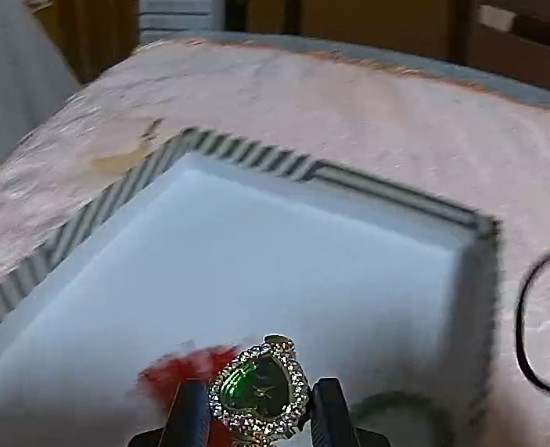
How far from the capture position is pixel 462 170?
0.401 m

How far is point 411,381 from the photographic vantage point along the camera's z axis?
222 millimetres

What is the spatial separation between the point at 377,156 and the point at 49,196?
0.266 metres

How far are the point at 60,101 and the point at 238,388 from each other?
909 millimetres

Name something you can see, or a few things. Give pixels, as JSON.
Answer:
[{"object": "red tassel", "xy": [177, 371]}, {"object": "green bangle", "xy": [419, 418]}]

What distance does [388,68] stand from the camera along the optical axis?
0.592 metres

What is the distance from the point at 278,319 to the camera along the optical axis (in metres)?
0.248

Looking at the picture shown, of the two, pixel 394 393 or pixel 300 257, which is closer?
pixel 394 393

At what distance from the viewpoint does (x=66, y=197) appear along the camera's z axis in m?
0.324

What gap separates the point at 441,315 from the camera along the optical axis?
25.9 centimetres

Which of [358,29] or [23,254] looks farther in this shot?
[358,29]

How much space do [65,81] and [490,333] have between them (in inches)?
36.88

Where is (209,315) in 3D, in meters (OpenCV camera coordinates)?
(-0.034, 0.048, 0.246)

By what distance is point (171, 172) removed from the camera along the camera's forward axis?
0.334 m

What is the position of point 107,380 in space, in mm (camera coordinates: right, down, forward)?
(-79, 73, 209)

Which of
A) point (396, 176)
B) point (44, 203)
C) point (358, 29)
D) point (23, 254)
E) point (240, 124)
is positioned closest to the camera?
point (23, 254)

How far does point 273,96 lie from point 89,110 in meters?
0.185

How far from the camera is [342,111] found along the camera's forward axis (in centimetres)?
46.7
